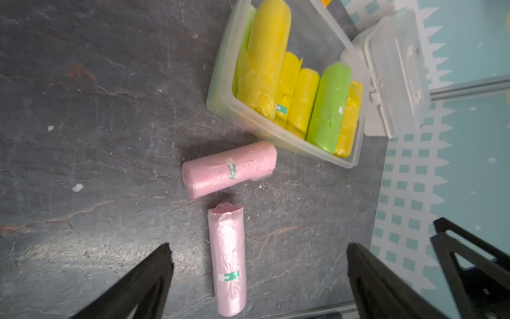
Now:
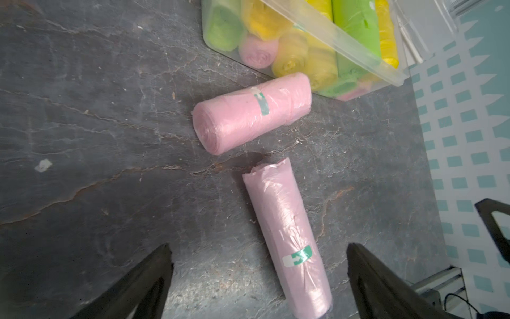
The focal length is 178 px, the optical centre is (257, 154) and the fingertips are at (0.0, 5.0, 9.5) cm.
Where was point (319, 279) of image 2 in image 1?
[238, 293]
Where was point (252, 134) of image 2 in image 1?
[220, 188]
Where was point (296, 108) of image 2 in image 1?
[260, 173]
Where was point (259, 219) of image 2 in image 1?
[211, 243]
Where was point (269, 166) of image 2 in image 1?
[226, 212]
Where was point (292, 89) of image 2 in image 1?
[259, 161]
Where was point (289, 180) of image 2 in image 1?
[238, 225]
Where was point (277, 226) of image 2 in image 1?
[220, 254]
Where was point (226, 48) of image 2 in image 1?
[221, 112]
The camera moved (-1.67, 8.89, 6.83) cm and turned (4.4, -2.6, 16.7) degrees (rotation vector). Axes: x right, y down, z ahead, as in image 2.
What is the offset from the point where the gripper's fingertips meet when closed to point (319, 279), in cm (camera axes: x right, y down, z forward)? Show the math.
In image 1: (238, 293)
Lens distortion: small, but non-square pixels can throw off triangulation
Estimated depth ≈ 16.5 cm
Right of the camera ≈ 5.8 cm
Down from the camera ≈ 10.8 cm
From the fingertips = (right, down, depth) − fingertips = (5.8, 10.8, 16.5) − (0.0, 5.0, 9.5) = (5.8, 5.8, 7.0) cm
If I closed now, would that point be between the fingertips? no
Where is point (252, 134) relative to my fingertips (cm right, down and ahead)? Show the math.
In image 1: (220, 188)
Lens distortion: small
Without the rotation = (220, 188) rotated by (-4.4, 2.6, -16.7) degrees = (241, 210)
Parallax in y = 210 − 134 = 76 px
Pixels from centre = 210 − 154 = 56 px
Depth = (focal length × move down − pixels from centre × move ahead) / parallax = (178 × 8.89 − 56 × 6.83) / 76 = (1582.42 − 382.48) / 76 = 1199.94 / 76 = 15.8 cm
Right of the camera = (x − centre x) × depth / focal length = (252 − 257) × 15.8 / 178 = -0.4 cm
Down from the camera = (y − centre y) × depth / focal length = (134 − 154) × 15.8 / 178 = -1.8 cm
From the fingertips = (right, down, depth) − fingertips = (-0.4, -1.8, 15.8) − (0.0, 5.0, 9.5) = (-0.4, -6.8, 6.3) cm
If I closed now, would that point be between the fingertips? no
